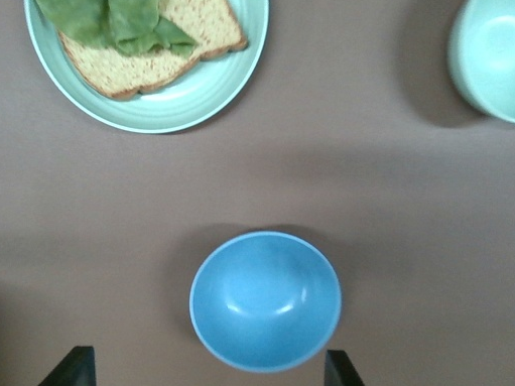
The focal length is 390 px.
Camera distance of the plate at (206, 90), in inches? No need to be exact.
about 14 inches
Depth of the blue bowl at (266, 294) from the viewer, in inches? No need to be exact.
about 16 inches
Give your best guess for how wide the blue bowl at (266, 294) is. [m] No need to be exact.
about 0.14 meters
